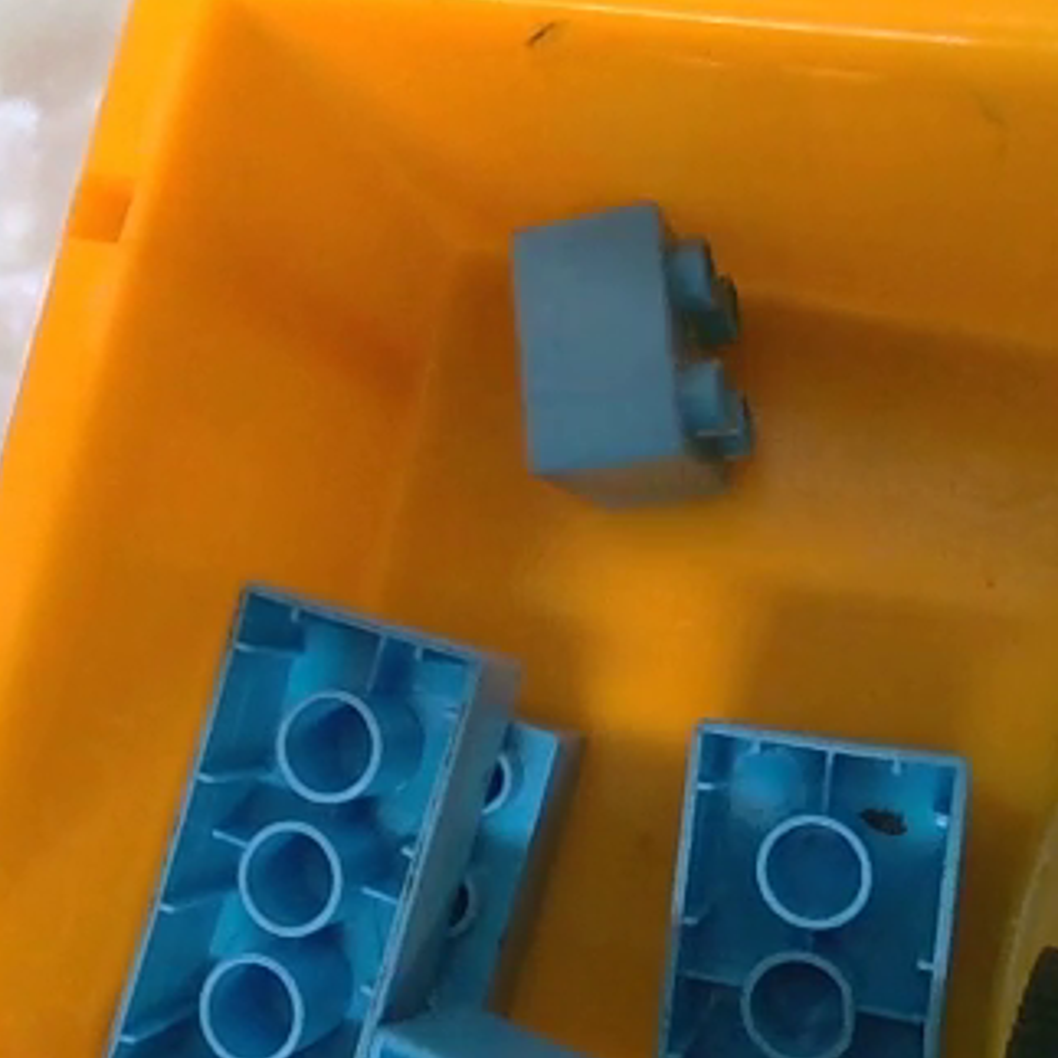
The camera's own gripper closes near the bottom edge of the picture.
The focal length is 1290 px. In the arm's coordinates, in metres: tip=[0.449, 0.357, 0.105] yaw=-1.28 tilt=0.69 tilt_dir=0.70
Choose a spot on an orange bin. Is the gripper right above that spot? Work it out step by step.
Orange bin: at (738, 1)
Going straight down, the gripper lands at: (642, 924)
Offset right in the picture ≈ 0.020 m
Offset up in the picture ≈ 0.085 m
Picture right, in the arm's axes = (cos(yaw), sin(yaw)) = (cos(-1.28), sin(-1.28)) = (0.287, -0.958)
Picture up, in the arm's axes = (-sin(yaw), cos(yaw)) = (0.958, 0.287)
Move = offset right × picture right + offset up × picture up = 0.020 × (0.287, -0.958) + 0.085 × (0.958, 0.287) = (0.087, 0.005) m
Target = tip + move = (0.449, 0.357) + (0.087, 0.005) = (0.536, 0.362) m
Distance to move = √(0.087² + 0.005²) = 0.087 m
Lined up (within 0.02 m)? 0.087 ≥ 0.02, so no
